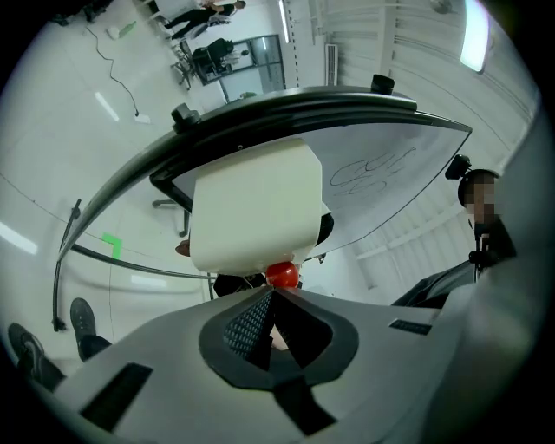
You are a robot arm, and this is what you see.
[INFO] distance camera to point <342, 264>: 3.1m
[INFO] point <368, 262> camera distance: 2.8m
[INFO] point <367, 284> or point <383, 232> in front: Point <383, 232>
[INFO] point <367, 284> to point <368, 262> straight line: 0.6m
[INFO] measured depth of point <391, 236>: 1.9m
